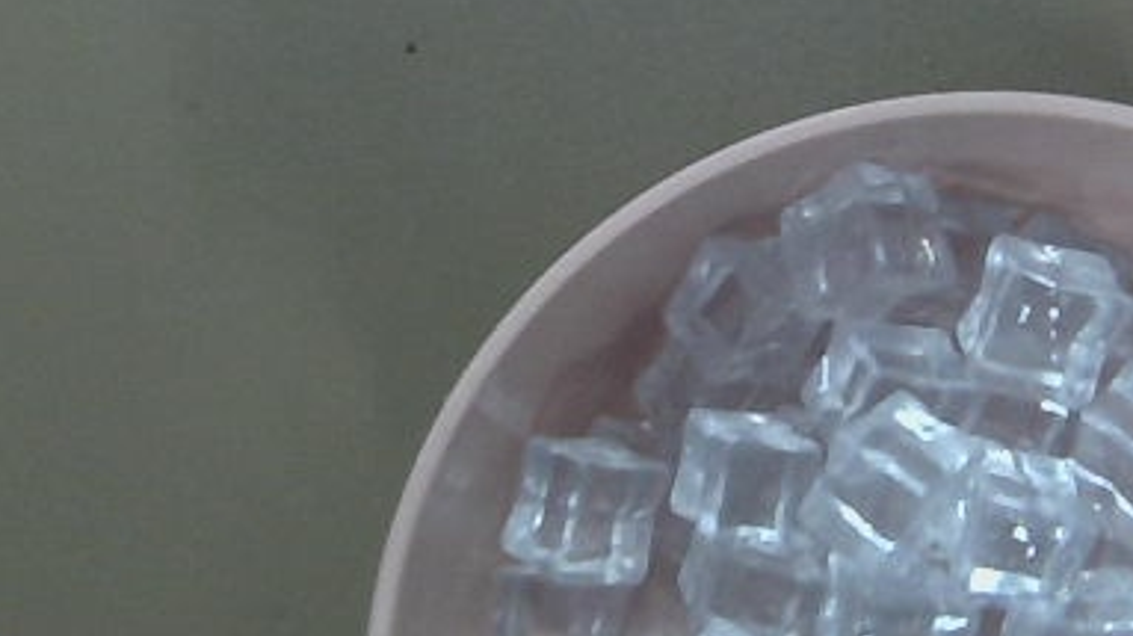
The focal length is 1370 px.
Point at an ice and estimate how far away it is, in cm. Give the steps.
Position in the image: (590, 495)
Edge pixels: (567, 579), (601, 441)
Size in pixels = √((601 - 567)² + (579 - 441)²) = 142 px
True size ≈ 2.7 cm
Depth = focal length × true size / size in pixels = 1370 × 2.7 / 142 = 26.0 cm
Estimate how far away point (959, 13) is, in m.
0.31
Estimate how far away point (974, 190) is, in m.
0.25
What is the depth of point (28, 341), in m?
0.33
